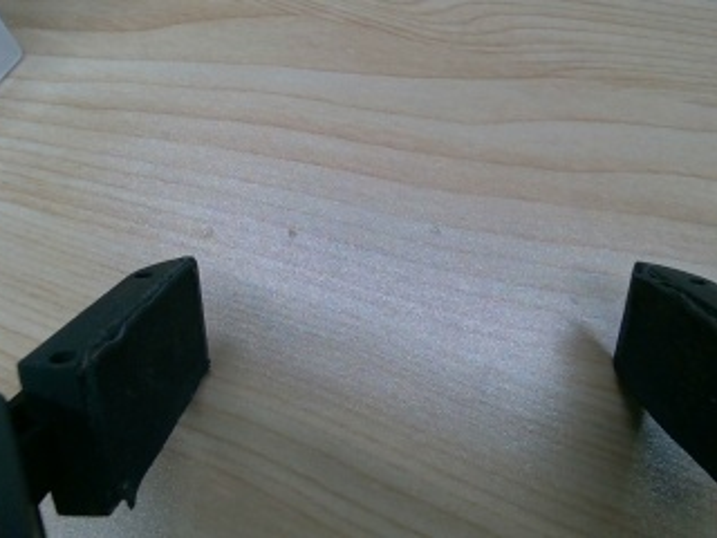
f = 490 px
Can you estimate how far the surface at column 704, row 169 is from the surface at column 637, row 317? Roughly is fine.
Answer:
Approximately 6 centimetres.
Which is closer to where the photo was taken from, the surface at column 386, row 63 or the surface at column 639, row 323?
Answer:
The surface at column 639, row 323.
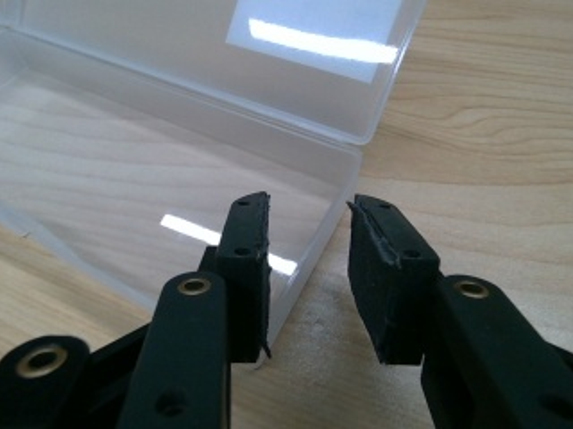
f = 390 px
Can you estimate how far the surface at column 158, row 276 is from the surface at column 547, row 283? Roughly is fine.
Answer:
Approximately 12 centimetres.
Which is closer to where the photo was taken from, the surface at column 47, row 65 or the surface at column 547, row 283?
Answer:
The surface at column 547, row 283.
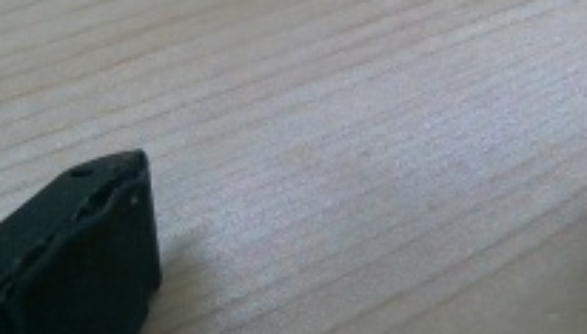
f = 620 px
Can you estimate how far the surface at column 21, row 18 is from the surface at column 226, row 38? Roughly is fine.
Answer:
Approximately 4 centimetres.
Which is closer to where the photo was taken from, the surface at column 482, row 95 or the surface at column 118, row 306?
Answer:
The surface at column 118, row 306.
